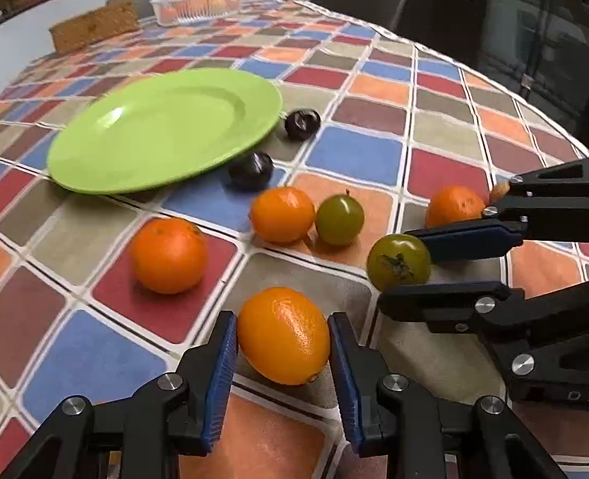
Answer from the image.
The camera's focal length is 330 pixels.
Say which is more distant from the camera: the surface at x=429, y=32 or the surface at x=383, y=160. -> the surface at x=429, y=32
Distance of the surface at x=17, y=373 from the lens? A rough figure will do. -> 0.12 metres
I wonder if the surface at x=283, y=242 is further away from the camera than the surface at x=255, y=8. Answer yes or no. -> no
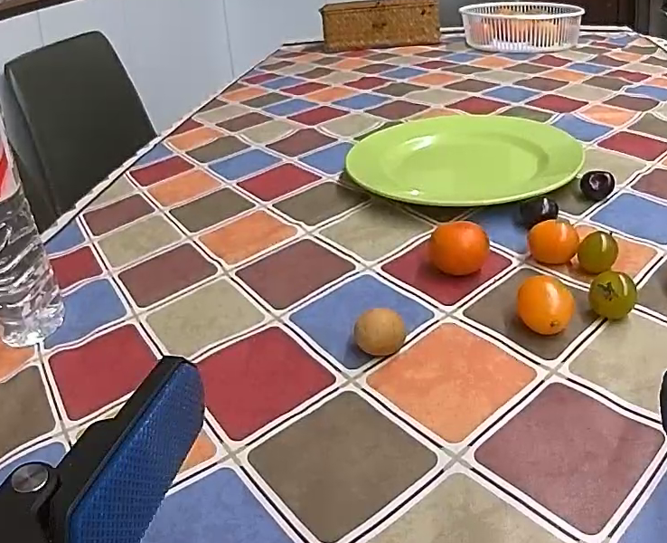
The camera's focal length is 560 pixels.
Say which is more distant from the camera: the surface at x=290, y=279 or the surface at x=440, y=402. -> the surface at x=290, y=279
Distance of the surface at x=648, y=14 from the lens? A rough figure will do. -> 1.99 metres
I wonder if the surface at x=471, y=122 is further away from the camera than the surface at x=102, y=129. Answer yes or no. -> no
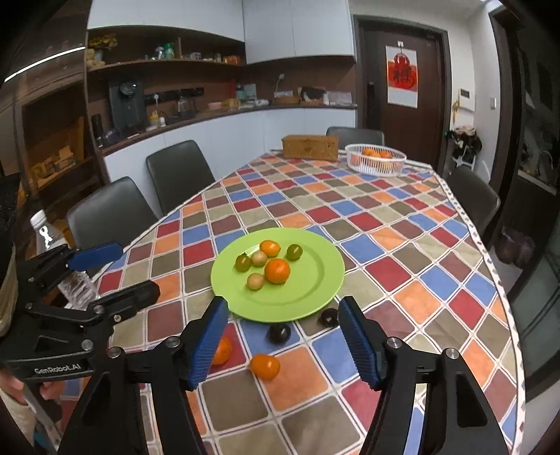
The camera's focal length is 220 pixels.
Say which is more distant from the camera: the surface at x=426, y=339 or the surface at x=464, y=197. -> the surface at x=464, y=197
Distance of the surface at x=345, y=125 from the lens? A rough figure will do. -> 1.63 metres
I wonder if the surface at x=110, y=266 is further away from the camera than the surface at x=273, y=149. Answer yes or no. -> no
